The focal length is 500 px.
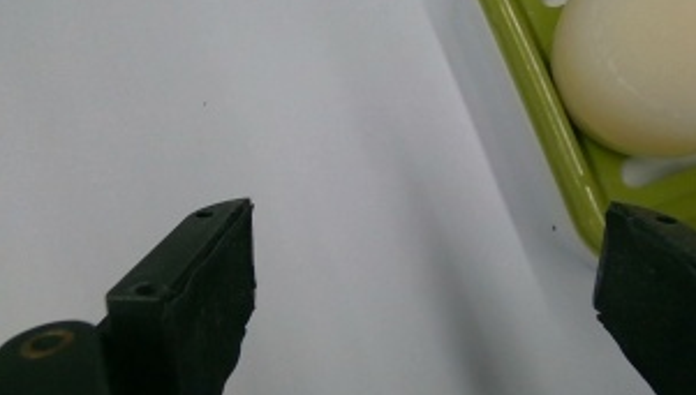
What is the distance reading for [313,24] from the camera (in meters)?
0.20

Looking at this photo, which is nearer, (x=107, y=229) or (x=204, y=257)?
(x=204, y=257)

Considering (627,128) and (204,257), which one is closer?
(204,257)

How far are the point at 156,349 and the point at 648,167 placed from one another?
16.0cm

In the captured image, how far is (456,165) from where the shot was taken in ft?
0.60

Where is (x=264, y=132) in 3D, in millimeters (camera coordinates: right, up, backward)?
(-32, 25, -195)

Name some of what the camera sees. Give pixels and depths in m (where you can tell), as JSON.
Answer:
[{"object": "green soap dish", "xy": [604, 179]}, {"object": "round cream soap", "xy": [683, 38], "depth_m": 0.132}]

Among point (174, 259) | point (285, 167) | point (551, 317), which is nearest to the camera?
point (174, 259)

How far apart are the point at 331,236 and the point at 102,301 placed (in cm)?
9.1

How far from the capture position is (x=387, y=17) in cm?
19.3

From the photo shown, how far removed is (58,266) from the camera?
20.1 centimetres

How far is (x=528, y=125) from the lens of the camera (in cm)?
17.9

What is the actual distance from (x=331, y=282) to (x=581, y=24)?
0.12 metres

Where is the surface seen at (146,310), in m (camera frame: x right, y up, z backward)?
(-0.025, -0.014, -0.064)

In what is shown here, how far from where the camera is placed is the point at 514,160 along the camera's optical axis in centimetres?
17.9

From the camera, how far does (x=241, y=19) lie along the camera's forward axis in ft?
0.67

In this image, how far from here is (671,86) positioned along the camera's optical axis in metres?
0.13
